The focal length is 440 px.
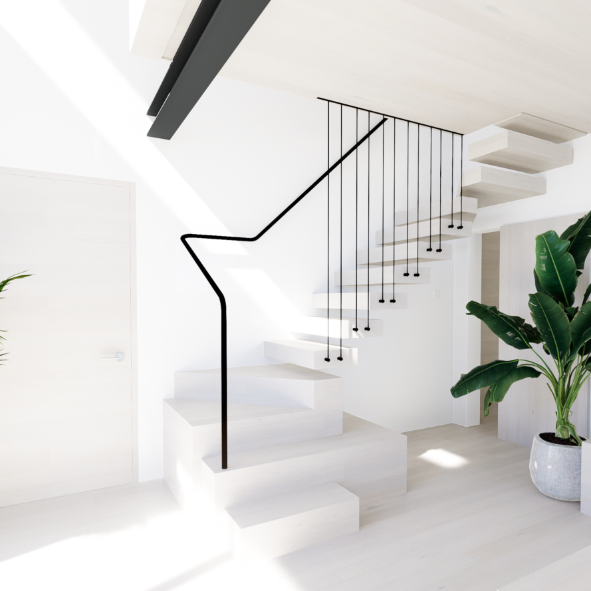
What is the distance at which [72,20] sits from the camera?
2.94 metres

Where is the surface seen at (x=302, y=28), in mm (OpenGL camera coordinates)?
(35, 1305, -2201)

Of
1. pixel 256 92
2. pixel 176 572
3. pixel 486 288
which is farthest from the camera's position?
pixel 486 288

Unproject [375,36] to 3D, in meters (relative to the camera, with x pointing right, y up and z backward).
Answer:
(0.40, 1.30, -2.25)

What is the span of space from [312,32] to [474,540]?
2.71 meters

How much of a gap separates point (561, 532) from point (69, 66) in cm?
405

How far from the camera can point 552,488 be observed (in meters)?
2.66

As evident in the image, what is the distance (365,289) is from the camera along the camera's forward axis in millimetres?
3697

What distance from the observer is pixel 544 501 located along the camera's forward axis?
2654 mm

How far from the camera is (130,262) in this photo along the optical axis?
3.11 metres

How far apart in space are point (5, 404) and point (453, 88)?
343 cm

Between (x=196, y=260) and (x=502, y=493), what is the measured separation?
245 centimetres

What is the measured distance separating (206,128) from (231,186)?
448 mm

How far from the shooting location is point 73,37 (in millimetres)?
2939

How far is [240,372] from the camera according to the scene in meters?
3.17

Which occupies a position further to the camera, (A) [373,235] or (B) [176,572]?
(A) [373,235]

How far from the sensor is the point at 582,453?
256cm

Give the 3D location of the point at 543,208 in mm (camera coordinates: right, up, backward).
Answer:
(2114, 738, -3711)

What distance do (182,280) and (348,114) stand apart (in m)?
2.05

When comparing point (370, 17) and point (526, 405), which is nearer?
point (370, 17)

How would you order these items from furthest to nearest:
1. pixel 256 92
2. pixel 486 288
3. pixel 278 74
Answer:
pixel 486 288, pixel 256 92, pixel 278 74

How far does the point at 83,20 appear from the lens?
2.97 meters

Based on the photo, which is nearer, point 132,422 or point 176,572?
point 176,572
